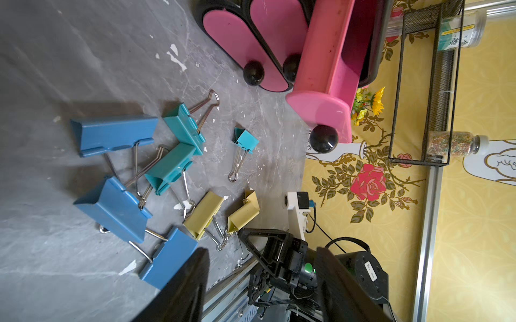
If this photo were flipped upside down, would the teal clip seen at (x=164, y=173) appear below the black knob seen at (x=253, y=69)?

no

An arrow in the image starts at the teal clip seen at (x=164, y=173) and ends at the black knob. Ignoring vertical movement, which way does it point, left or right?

right

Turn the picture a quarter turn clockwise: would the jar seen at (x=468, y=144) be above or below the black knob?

below

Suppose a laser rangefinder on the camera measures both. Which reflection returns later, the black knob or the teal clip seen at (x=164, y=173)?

the black knob

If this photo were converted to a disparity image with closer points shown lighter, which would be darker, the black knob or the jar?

the jar

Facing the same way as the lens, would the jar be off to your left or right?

right

